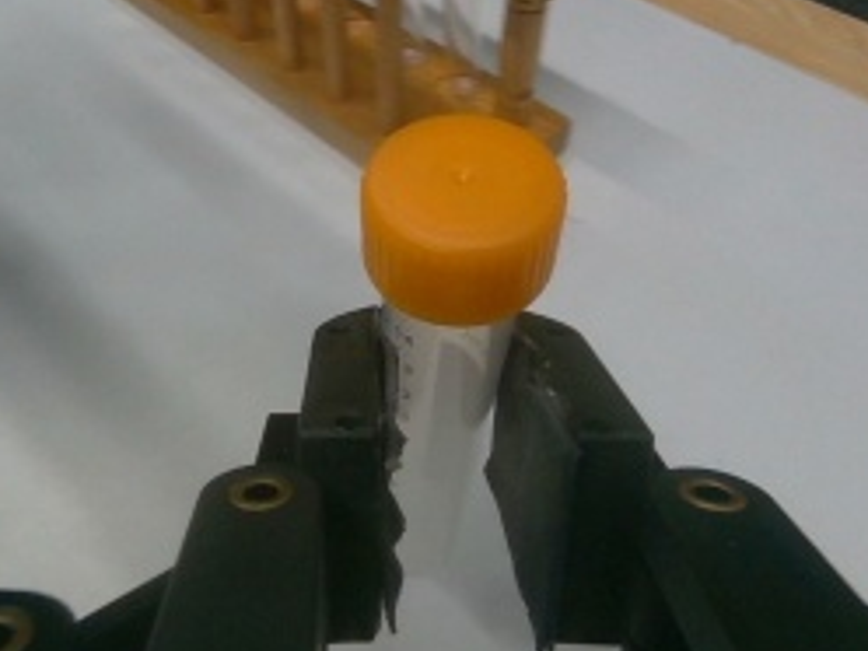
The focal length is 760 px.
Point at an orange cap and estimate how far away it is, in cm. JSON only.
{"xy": [463, 180], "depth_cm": 6.4}
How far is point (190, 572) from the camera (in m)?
0.06
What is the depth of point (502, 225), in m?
0.06
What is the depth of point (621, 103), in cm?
32.6
